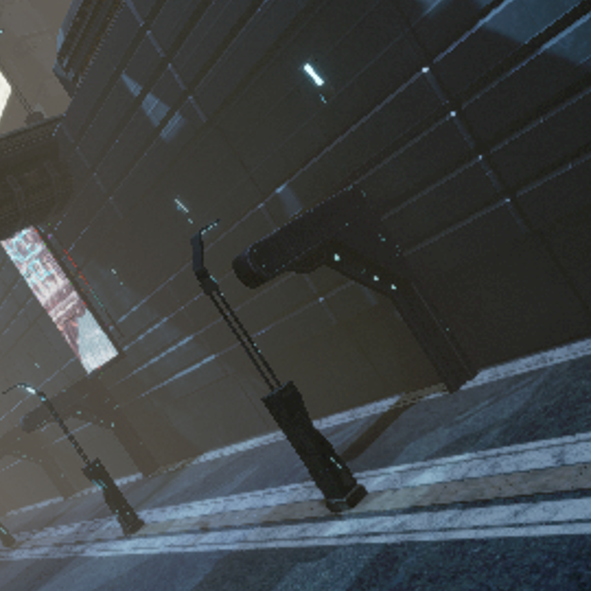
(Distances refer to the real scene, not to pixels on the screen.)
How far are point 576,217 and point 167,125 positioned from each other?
35.4 ft

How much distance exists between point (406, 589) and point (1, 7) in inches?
1902

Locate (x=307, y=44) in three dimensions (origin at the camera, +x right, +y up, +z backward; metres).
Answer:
(0.24, 5.17, -14.65)

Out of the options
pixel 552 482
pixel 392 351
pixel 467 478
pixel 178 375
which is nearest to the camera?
pixel 552 482

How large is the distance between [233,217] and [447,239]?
6647 millimetres

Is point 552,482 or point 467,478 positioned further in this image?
point 467,478

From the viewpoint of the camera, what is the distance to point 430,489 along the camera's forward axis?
11192 mm

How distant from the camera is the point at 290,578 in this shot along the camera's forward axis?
11.2 meters

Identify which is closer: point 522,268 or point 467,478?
point 467,478

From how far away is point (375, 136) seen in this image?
14.3 m

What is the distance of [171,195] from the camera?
20.2m

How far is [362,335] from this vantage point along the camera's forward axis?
17.6 meters

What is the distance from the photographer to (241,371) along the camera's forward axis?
22.1 metres

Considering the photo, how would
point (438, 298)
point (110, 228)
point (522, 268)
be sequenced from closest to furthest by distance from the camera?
point (522, 268), point (438, 298), point (110, 228)

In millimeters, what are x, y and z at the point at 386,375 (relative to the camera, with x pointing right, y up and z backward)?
(2290, -2043, -17719)

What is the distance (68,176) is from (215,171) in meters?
6.96

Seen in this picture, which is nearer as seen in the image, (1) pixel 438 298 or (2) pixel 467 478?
(2) pixel 467 478

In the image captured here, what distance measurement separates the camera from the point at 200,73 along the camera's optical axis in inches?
664

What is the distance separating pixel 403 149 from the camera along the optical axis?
14030 millimetres

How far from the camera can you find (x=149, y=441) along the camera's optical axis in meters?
29.4

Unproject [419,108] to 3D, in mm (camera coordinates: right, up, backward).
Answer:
(2325, 3512, -13355)

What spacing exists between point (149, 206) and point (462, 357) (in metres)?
10.8

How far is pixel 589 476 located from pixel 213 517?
10.7 m
